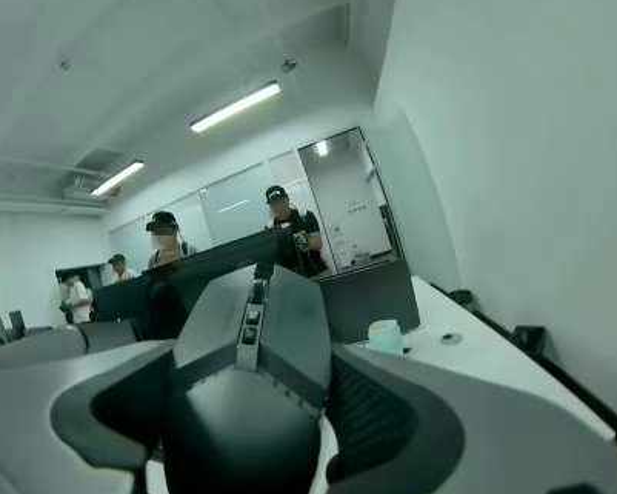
By what amount is point (382, 137) deeper than point (140, 50) (feet)?
=> 4.3
Find the distance between point (60, 151) and the camera. (in feet)
=> 6.8
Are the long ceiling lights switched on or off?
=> Switched on
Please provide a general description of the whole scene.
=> The photo shows an indoor workspace with white walls, seen at a tilt from a gripper that holds a dark object resembling a computer mouse. Several people, some wearing dark caps, are beyond a dark partition. A white work surface with a small pale blue container on it runs along the right side.
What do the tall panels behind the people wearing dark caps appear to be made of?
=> The panels appear to be made of glass.
Point (254, 211) and point (222, 174): distance (feet)?
=> 2.4
